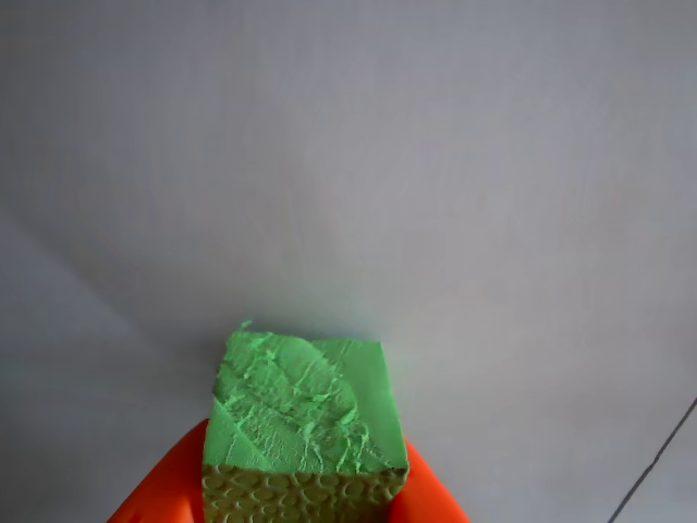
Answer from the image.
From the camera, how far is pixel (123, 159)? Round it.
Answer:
approximately 9 cm
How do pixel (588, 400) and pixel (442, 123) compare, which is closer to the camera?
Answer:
pixel (442, 123)
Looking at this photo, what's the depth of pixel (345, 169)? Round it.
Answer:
approximately 9 cm
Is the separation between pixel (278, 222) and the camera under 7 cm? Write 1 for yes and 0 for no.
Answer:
0
